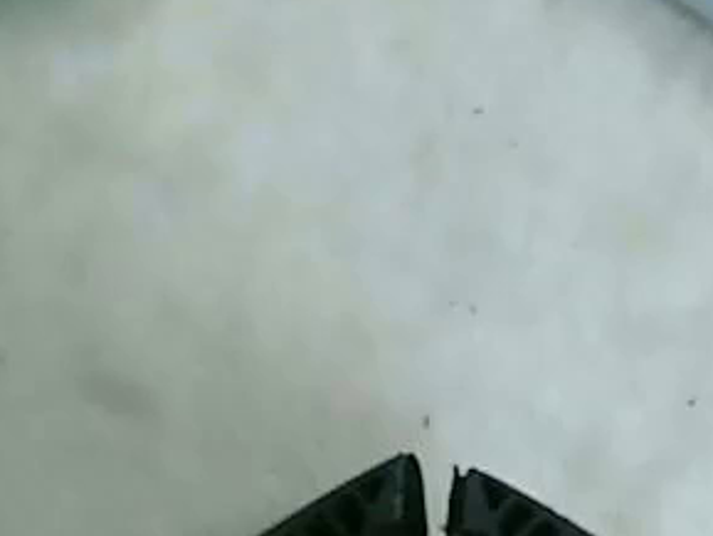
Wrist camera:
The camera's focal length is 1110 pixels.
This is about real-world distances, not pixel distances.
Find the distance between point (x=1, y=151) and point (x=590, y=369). 3.0 in
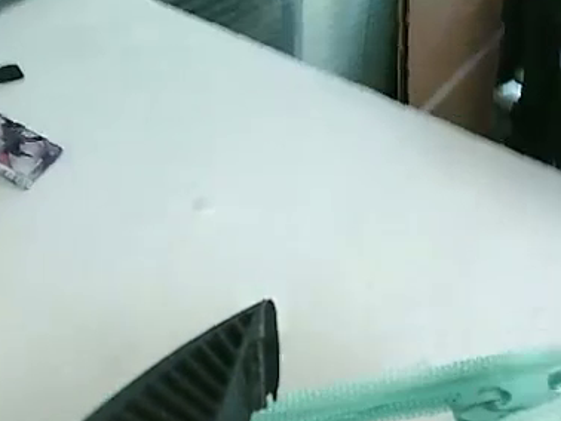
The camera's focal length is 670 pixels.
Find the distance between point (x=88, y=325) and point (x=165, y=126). 8.1 in
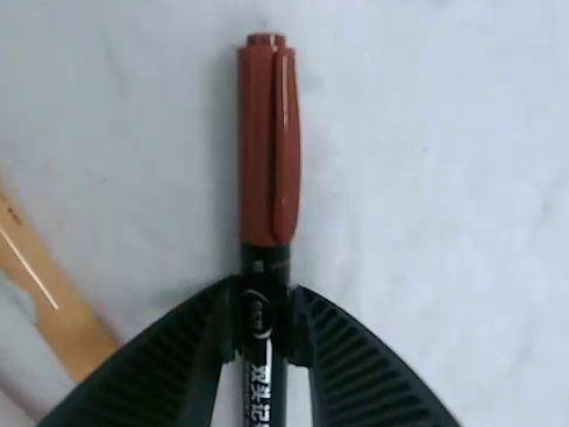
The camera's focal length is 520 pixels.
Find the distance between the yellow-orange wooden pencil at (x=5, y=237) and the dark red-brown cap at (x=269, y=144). 2.5 in
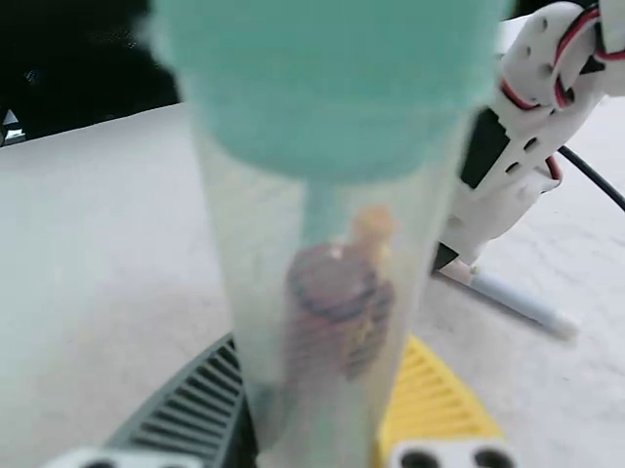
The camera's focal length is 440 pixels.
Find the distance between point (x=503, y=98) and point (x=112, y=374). 9.3 in
